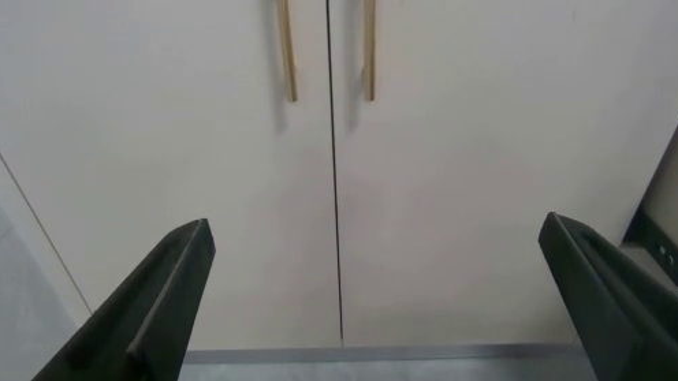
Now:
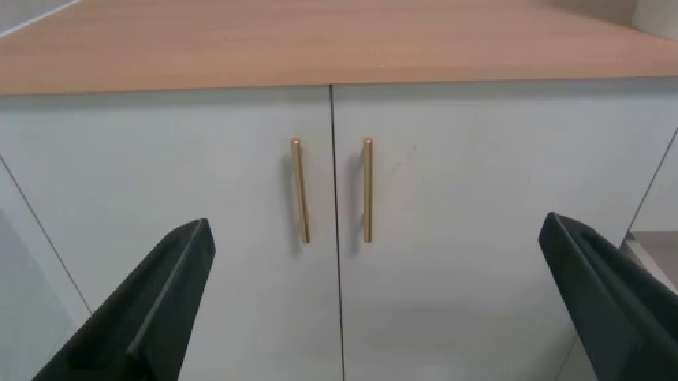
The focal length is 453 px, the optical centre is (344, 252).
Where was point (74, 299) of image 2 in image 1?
[16, 198]
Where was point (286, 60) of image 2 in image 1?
out of view
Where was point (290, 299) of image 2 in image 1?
[275, 197]
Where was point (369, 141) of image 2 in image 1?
out of view
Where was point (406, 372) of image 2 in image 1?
[414, 302]
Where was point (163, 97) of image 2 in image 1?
out of view
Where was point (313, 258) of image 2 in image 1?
[303, 134]
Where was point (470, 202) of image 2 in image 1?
[497, 49]
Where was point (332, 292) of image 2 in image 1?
[326, 187]
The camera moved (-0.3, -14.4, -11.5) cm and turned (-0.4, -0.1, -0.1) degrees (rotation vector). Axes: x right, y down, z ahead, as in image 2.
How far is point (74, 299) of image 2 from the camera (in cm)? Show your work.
Same point in image 1: (16, 198)
Lens distortion: small
Corrected for the turn = (16, 198) rotated by (0.4, 0.1, 0.1) degrees = (17, 194)
Parallax in y = 194 - 299 = -105 px
Pixels from centre = 194 - 252 = -58 px
Depth = (focal length * move down - pixels from centre * move ahead) / parallax = (453 * (-14.4) - (-58) * (-11.5)) / (-105) = (-6523.2 - 667) / (-105) = -7190.2 / (-105) = 68.5 cm
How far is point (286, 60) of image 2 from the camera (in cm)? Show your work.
Same point in image 1: out of view, so can't triangulate
Depth by eye ≈ 46.4 cm
